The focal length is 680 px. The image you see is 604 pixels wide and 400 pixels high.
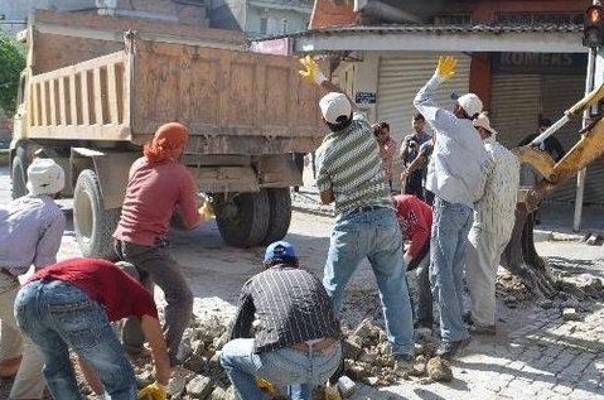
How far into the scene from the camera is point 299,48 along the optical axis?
13.3 meters

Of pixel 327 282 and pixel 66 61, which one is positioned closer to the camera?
pixel 327 282

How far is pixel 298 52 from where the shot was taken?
13.5 m

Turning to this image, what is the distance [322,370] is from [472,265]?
2.33 meters

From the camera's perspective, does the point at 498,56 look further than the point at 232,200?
Yes

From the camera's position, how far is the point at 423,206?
5.42m

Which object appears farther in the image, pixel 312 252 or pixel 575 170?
pixel 312 252

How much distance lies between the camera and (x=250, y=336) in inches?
144

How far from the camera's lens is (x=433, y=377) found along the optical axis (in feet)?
14.5

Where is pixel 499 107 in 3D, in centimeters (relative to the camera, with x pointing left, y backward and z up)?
(-409, -1390, 190)

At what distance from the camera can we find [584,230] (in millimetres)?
10627

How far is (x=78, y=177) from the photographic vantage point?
760 cm

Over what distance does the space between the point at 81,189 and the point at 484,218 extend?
438 cm

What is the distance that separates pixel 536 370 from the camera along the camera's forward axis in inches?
185

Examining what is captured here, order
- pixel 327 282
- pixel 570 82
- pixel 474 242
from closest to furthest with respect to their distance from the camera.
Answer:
pixel 327 282 < pixel 474 242 < pixel 570 82

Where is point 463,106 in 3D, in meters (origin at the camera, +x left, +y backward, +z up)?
(-1.16, -4.85, 0.67)

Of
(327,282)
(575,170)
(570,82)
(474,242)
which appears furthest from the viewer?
(570,82)

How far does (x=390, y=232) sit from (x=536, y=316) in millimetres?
2416

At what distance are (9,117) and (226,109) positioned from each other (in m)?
19.1

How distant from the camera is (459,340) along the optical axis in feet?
15.9

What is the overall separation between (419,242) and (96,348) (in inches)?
114

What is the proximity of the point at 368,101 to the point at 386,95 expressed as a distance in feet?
1.38

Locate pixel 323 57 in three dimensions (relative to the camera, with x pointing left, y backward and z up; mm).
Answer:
(-426, -13467, 2815)
